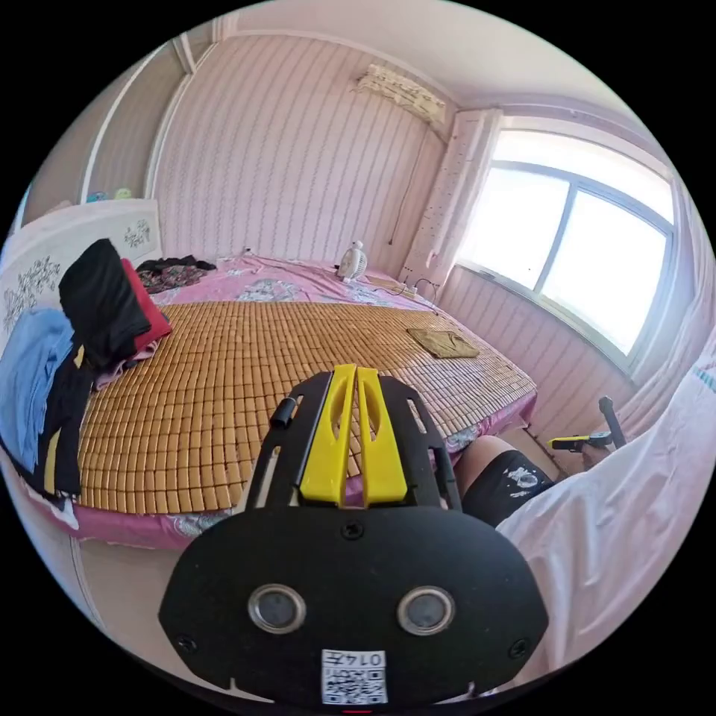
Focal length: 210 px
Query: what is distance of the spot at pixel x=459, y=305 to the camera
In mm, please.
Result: 2455 mm
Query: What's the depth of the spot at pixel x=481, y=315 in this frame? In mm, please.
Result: 2221 mm
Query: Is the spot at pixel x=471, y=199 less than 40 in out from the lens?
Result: No
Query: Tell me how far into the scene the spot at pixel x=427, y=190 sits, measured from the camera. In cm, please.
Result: 232.2 cm
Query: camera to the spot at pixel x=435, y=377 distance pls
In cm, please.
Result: 94.9 cm
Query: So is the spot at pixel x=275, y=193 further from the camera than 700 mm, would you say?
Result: Yes
